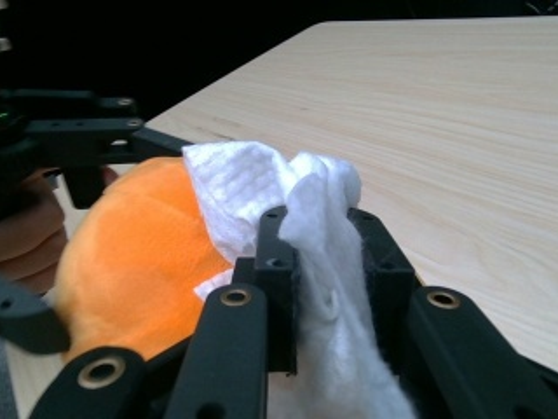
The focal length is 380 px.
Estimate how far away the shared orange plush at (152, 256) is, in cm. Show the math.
Physical span ≈ 4.3 cm
Edges: (57, 301), (206, 232)
Span in the image = sqrt((206 - 57)^2 + (301 - 232)^2) = 164 px
Depth = focal length * physical span / span in the image = 380 * 4.3 / 164 = 10.0 cm
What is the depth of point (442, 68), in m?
0.401
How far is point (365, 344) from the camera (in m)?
0.076
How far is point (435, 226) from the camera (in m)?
0.239
